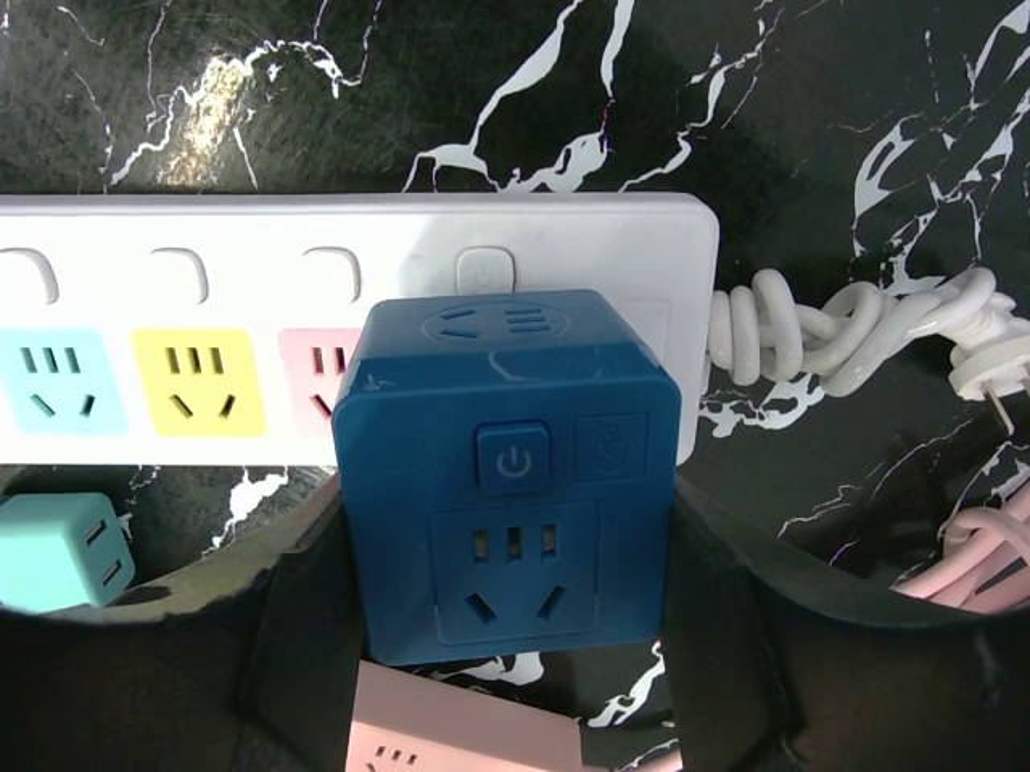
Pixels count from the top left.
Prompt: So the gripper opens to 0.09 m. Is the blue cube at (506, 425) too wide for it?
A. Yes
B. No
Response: B

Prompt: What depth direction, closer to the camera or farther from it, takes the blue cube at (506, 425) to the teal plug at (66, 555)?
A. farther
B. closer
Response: A

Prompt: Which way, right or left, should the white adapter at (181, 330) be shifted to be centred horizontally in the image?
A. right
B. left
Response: A

